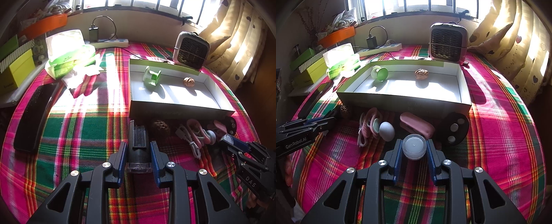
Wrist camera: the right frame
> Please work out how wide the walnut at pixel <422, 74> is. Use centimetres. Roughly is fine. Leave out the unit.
3
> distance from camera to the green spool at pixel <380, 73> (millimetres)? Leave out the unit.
224
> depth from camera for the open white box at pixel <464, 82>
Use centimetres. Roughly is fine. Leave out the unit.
17
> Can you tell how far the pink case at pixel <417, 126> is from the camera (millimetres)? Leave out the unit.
129
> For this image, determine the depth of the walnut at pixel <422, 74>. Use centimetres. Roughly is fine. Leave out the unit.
21
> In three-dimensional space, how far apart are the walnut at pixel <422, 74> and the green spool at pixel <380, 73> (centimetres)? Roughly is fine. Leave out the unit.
9
